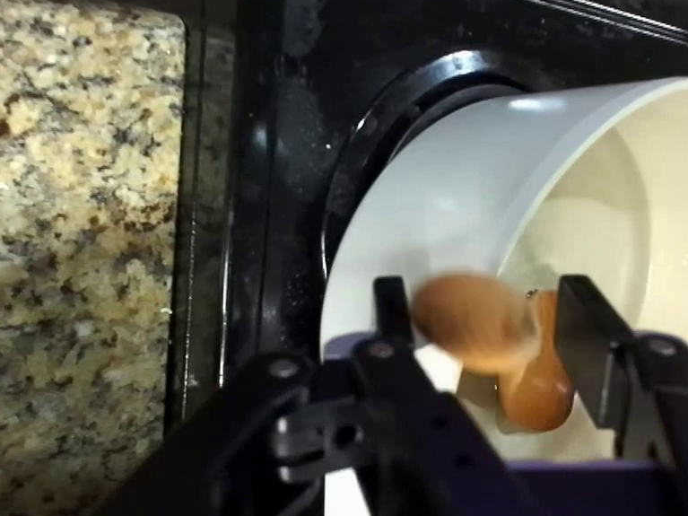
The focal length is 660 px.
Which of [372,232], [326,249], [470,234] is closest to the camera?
[470,234]

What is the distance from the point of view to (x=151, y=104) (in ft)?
1.000

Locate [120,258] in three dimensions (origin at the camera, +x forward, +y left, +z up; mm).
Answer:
(315, 105, 0)

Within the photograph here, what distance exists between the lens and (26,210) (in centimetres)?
28.9

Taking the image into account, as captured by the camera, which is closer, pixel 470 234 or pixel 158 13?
pixel 470 234

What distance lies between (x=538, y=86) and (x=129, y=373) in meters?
0.262

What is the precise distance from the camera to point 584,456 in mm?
386

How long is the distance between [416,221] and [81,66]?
161mm

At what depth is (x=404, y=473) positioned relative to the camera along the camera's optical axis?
9.6 cm

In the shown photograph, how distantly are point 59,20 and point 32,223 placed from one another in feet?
0.283

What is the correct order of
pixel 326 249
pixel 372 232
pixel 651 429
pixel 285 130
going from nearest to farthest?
pixel 651 429, pixel 372 232, pixel 285 130, pixel 326 249

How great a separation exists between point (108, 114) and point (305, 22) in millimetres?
97

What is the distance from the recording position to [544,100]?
258 millimetres

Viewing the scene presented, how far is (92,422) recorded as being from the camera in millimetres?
327

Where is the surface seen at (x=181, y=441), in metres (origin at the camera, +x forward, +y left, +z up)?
(0.099, 0.024, -0.027)

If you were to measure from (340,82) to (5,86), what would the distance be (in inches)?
5.43

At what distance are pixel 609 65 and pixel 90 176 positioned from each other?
0.296 meters

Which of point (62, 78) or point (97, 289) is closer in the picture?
point (62, 78)

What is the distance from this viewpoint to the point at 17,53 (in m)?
0.273

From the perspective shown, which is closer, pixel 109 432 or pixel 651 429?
pixel 651 429

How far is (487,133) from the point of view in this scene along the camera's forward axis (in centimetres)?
25.3

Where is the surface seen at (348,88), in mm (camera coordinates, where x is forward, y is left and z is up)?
(298, -2, 77)

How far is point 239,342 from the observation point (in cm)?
29.1
